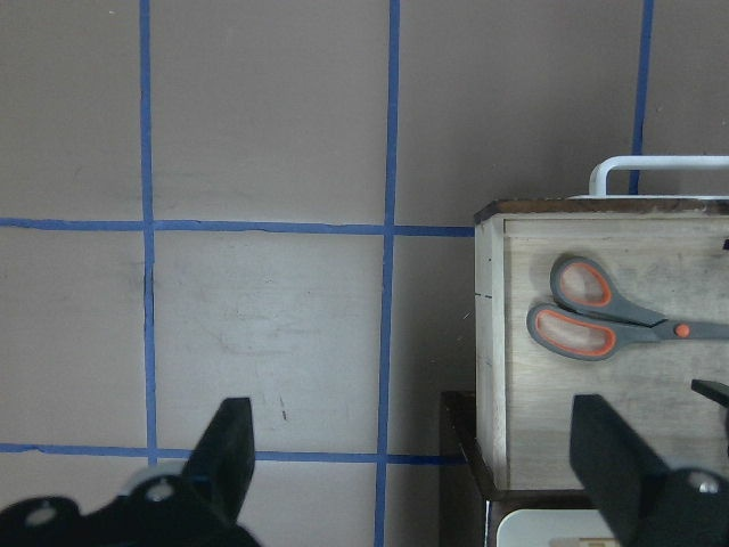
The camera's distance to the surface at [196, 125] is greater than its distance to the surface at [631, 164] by 134 millimeters.
